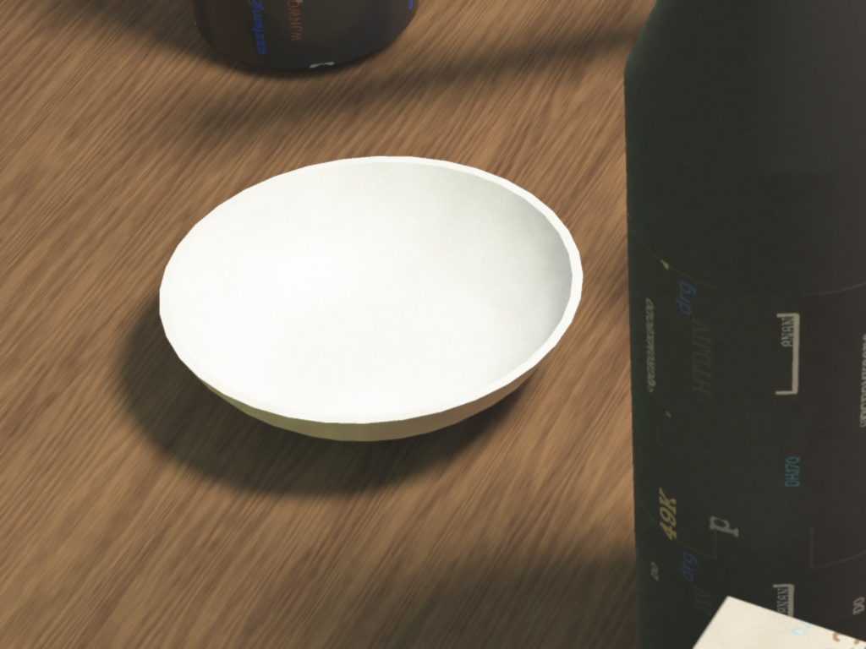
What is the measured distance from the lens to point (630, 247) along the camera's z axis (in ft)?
2.486

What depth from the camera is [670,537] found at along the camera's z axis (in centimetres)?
79.6

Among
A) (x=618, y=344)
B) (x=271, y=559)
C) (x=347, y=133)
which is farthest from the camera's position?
(x=347, y=133)

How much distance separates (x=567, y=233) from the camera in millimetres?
943

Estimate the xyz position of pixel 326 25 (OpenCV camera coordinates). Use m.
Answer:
(-0.036, -0.101, 1.053)

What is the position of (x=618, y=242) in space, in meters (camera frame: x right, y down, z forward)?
(0.059, -0.026, 0.988)

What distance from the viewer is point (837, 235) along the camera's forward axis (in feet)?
2.351

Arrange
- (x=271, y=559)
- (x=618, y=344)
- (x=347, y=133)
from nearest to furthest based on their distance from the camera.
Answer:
(x=271, y=559)
(x=618, y=344)
(x=347, y=133)

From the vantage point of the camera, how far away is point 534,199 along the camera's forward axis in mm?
957

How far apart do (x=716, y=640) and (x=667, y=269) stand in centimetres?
9.4

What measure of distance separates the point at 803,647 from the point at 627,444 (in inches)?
6.56

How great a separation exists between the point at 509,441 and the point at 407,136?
0.518 ft

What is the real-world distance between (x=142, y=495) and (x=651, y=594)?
0.557 ft

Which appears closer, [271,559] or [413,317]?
[271,559]

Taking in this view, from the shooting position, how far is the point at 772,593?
789 mm

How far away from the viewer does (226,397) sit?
89.8cm

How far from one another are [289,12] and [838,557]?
13.61 inches

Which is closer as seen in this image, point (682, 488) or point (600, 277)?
point (682, 488)

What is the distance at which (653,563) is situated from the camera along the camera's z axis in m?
0.810

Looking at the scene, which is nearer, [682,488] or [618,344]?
[682,488]

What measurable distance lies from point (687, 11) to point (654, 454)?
0.129 metres

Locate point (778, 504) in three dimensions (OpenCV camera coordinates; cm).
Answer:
(8.5, 4.5, 76.9)

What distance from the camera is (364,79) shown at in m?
1.066
